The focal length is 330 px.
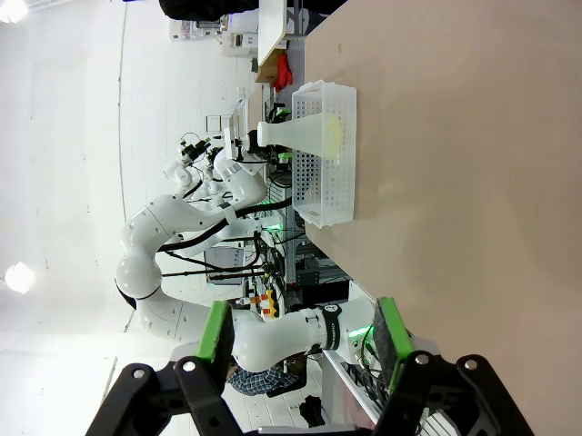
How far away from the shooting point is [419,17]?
382 mm

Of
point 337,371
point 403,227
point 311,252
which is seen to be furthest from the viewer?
point 311,252

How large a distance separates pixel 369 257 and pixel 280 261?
4.543ft

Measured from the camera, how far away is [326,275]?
6.734 feet

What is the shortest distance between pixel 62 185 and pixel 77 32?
7.264 ft

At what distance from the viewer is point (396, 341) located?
0.357 feet

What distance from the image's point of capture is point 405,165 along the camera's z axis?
0.476m

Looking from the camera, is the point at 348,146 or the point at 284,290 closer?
the point at 348,146

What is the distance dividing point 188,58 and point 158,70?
43.4cm

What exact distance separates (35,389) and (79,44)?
450.4 centimetres

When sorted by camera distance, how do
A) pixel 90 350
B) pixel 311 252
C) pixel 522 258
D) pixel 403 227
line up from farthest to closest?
1. pixel 90 350
2. pixel 311 252
3. pixel 403 227
4. pixel 522 258

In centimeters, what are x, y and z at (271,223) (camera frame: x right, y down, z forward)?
(-12.6, 0.5, 192.4)

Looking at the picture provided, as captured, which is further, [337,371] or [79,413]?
[79,413]

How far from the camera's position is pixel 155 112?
395.7 centimetres

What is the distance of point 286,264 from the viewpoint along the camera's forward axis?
1.884 metres

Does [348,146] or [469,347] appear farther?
[348,146]

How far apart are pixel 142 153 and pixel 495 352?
4481 mm

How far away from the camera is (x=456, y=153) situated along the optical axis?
0.362 metres

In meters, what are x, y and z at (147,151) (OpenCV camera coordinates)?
(-1.938, -0.961, 4.051)

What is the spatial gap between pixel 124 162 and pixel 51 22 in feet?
8.435

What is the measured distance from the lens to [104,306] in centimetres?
424.7

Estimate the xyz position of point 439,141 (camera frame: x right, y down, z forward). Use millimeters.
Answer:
(190, -106, 391)

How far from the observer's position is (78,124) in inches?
144.96
